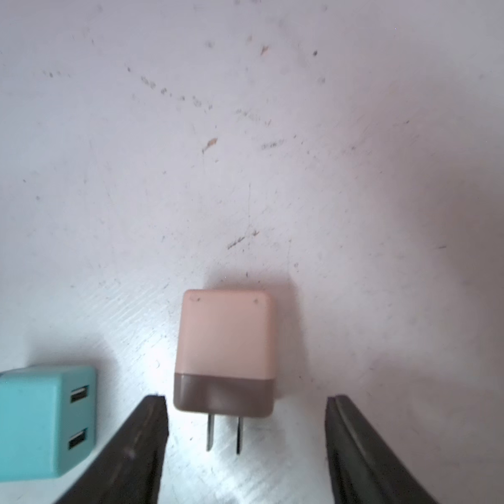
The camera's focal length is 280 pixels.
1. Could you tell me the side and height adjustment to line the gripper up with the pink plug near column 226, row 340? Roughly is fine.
left 12 mm, up 8 mm
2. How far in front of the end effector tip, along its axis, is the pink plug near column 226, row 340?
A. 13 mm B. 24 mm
B
